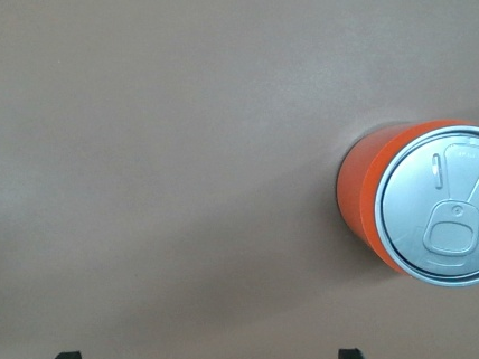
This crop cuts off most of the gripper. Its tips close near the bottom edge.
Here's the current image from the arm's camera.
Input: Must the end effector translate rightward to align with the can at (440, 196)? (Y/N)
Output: Y
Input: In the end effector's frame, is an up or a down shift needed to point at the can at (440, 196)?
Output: It's up in the gripper's frame.
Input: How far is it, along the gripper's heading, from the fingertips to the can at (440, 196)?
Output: Roughly 275 millimeters ahead of the tips.
